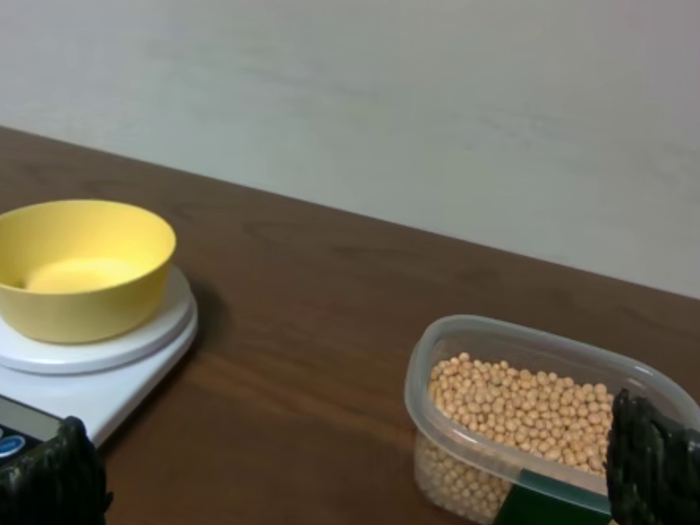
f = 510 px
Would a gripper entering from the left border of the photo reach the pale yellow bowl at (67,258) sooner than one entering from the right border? Yes
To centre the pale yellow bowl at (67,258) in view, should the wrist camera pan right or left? Left
